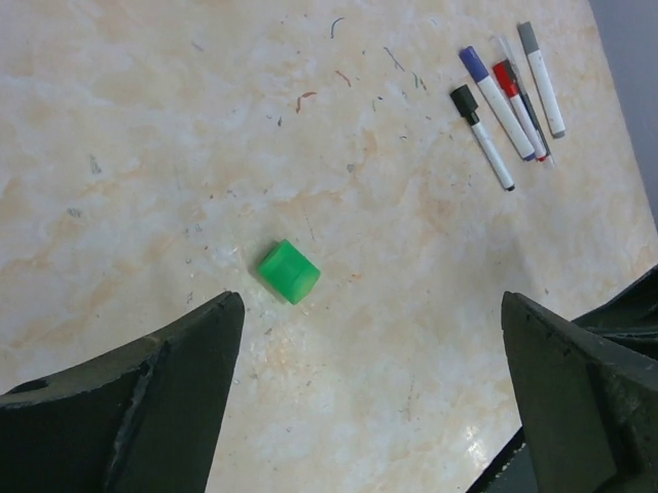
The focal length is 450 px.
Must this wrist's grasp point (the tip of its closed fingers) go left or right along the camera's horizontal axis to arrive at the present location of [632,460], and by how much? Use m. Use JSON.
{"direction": "right", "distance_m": 0.036}

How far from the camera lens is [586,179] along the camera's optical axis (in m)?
0.479

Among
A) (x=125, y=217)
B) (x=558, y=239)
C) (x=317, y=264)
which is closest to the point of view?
(x=125, y=217)

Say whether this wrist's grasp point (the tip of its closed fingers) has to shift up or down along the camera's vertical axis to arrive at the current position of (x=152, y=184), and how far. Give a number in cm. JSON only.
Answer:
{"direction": "up", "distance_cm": 5.2}

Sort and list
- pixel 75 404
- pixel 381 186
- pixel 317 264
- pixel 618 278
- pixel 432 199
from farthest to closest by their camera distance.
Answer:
pixel 618 278, pixel 432 199, pixel 381 186, pixel 317 264, pixel 75 404

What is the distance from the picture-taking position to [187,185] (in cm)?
25.2

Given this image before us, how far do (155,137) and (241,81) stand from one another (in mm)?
64

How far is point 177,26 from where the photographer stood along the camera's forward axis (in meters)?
0.259

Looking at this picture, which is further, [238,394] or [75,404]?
[238,394]

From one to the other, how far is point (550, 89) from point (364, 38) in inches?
9.07

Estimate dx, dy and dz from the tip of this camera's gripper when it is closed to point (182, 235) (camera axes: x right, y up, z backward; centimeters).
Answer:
(-9.3, 2.5, -10.0)

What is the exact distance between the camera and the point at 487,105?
399 millimetres

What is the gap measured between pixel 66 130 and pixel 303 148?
0.129 meters

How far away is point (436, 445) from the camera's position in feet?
1.066

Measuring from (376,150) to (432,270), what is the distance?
4.00 inches

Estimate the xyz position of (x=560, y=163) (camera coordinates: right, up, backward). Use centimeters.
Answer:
(24.9, 8.9, -45.5)

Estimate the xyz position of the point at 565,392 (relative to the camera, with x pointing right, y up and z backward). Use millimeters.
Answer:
(53, -33, -94)

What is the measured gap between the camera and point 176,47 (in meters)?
0.257

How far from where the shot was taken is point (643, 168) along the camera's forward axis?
24.27 inches

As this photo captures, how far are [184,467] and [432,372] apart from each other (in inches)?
10.01

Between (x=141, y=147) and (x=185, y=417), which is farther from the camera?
(x=141, y=147)

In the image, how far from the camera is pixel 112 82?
23.8cm

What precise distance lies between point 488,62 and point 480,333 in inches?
9.93

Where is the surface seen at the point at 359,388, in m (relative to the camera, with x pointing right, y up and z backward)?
(0.021, -0.095, -0.296)

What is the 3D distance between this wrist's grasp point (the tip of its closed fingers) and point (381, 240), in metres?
0.173

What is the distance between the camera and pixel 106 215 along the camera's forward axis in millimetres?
231

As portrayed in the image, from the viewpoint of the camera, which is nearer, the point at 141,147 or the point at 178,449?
the point at 178,449
